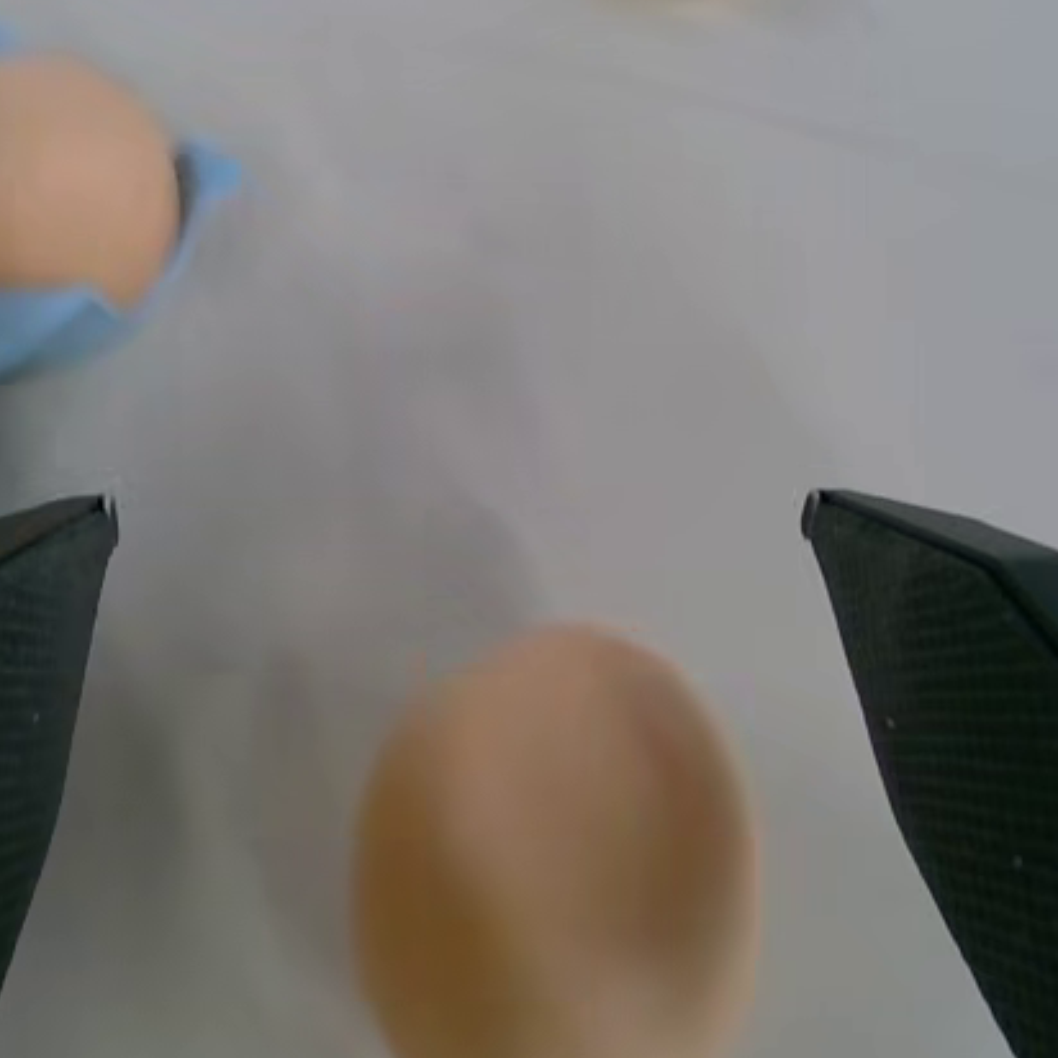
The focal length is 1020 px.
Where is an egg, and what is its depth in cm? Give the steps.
Location: (555, 876)
Edge pixels: (358, 855), (756, 855)
Span in the image = 756 - 358 = 398 px
Physical span ≈ 4.1 cm
Distance = focal length * physical span / span in the image = 1020 * 4.1 / 398 = 10.5 cm
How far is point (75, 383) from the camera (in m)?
0.162
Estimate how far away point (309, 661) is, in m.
0.130
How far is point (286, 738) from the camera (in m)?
0.120
